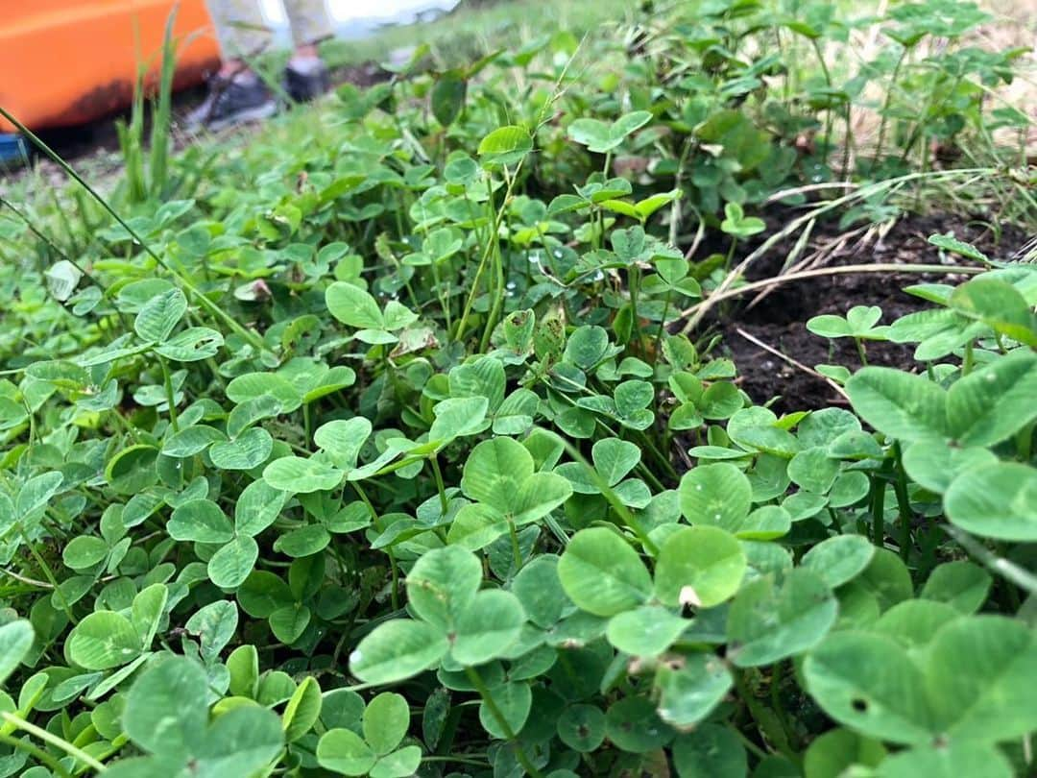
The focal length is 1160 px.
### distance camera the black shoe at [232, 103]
11 feet

